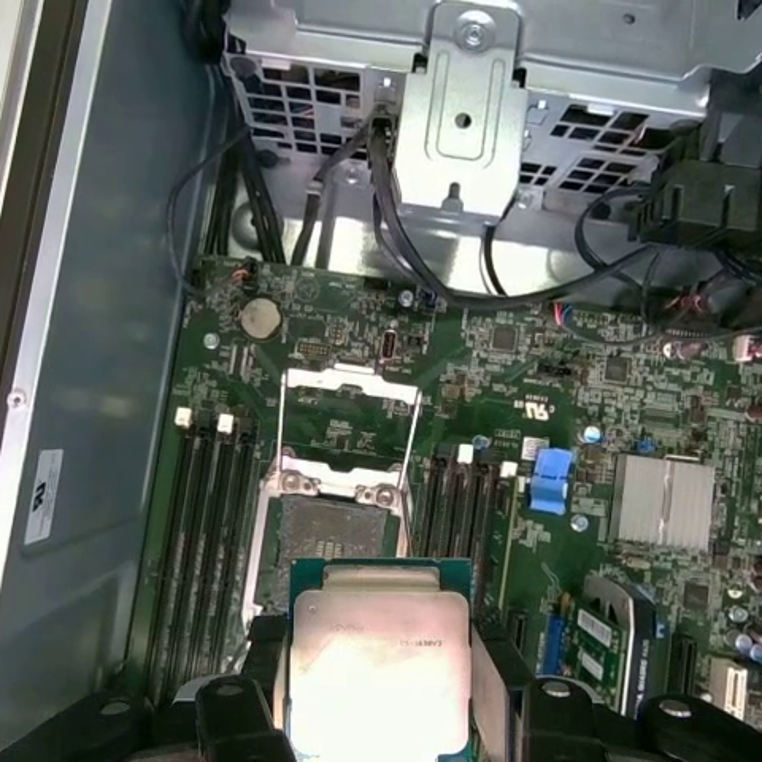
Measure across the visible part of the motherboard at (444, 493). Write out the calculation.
Physical span ~ 30.0 cm
Opposite edges: (156, 479), (761, 509)
Span in the image = sqrt((761 - 156)**2 + (509 - 479)**2) = 606 px
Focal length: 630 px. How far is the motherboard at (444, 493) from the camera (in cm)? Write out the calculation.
Distance = focal length * physical span / span in the image = 630 * 30.0 / 606 = 31.2 cm
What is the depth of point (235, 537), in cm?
30.8
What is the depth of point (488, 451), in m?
0.296
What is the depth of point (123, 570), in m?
0.293
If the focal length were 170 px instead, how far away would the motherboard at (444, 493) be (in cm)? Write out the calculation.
Distance = focal length * physical span / span in the image = 170 * 30.0 / 606 = 8.4 cm
